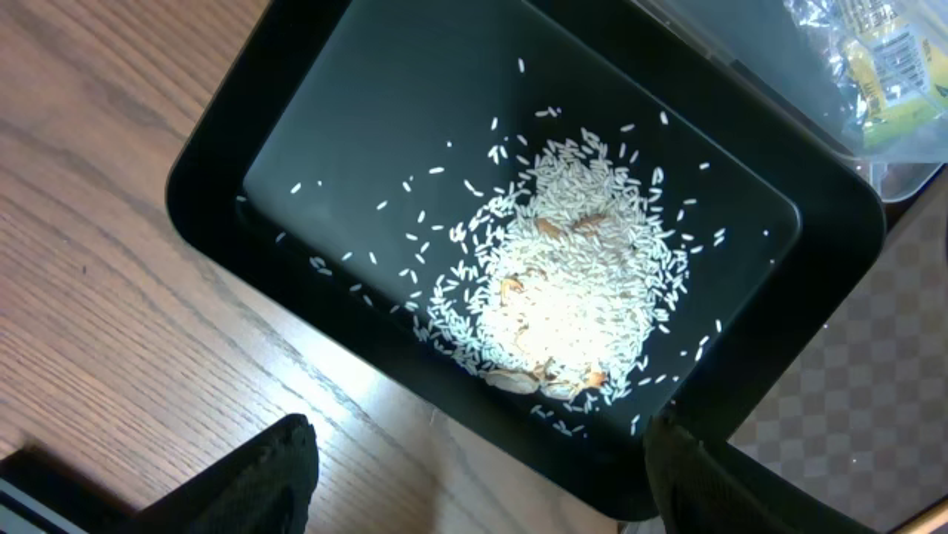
(1) Is the black tray at (409, 82) positioned to the left or right of the gripper in this frame?
Solution: Left.
(2) how much further forward from the gripper tips to the black tray at (409, 82)
Give it in millimeters.
Solution: 179 millimeters.
(3) Measure how far the black tray at (409, 82) sits above or below the gripper's centerline in the wrist view. Give it in millimeters.
Solution: 51 millimeters up.
